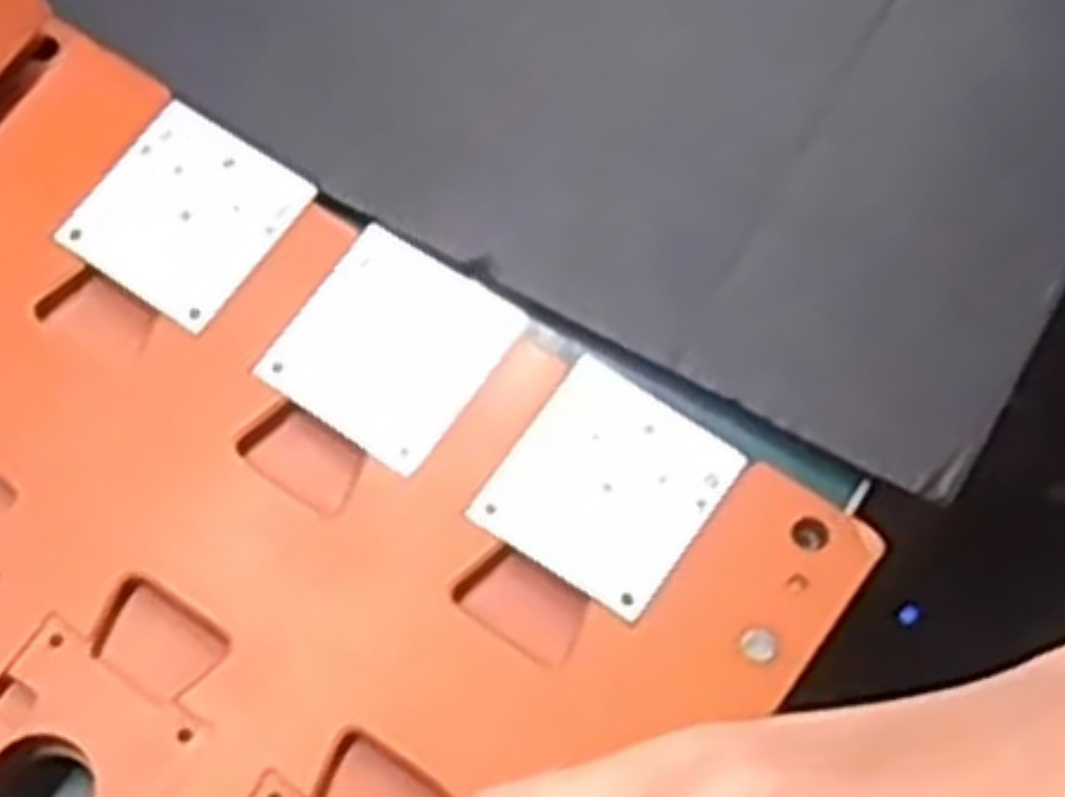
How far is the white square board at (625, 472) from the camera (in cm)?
37.0
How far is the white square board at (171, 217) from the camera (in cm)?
39.8
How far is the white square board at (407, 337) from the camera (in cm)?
38.2
